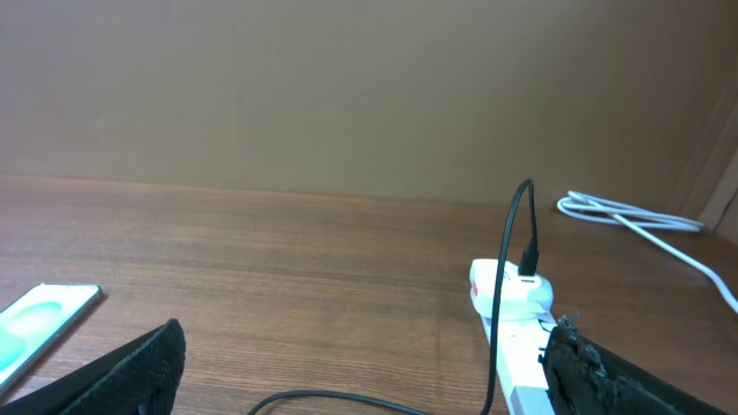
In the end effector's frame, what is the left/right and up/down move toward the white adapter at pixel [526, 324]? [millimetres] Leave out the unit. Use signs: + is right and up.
[143, -164]
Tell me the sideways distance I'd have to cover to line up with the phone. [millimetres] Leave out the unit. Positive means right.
-299
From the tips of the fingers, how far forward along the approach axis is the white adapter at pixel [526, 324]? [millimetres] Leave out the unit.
190
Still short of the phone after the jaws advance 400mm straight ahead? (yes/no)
no
